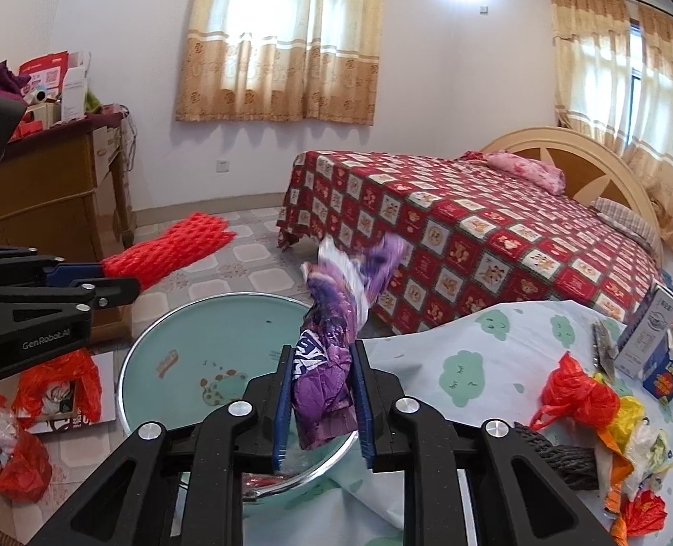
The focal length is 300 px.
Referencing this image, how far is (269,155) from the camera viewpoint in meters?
2.082

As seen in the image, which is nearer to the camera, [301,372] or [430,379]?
[301,372]

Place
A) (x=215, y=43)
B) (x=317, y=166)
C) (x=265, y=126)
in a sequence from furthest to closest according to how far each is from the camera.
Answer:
(x=265, y=126)
(x=215, y=43)
(x=317, y=166)

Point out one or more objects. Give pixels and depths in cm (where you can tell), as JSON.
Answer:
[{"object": "black net", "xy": [561, 458]}, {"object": "red bag", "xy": [575, 395]}, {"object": "crumpled purple wrapper", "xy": [333, 347], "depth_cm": 11.3}]

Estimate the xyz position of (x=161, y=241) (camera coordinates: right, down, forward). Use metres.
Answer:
(-0.127, -0.024, 0.191)

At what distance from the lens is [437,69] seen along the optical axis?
2.382m

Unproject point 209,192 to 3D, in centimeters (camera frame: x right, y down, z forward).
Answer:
(-91.1, -59.1, 197.8)

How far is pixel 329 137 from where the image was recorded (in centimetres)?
225.5

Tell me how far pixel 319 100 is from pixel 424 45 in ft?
4.522

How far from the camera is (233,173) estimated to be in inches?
79.01

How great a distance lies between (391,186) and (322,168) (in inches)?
16.46

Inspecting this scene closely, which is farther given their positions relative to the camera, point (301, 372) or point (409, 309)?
point (409, 309)

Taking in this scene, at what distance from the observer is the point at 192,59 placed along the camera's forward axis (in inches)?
52.95

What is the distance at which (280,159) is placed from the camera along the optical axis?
84.25 inches

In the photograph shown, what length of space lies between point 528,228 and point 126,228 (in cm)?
189.2

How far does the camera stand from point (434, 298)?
822 mm

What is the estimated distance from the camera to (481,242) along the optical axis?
657mm

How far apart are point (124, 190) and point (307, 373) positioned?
1.760 metres
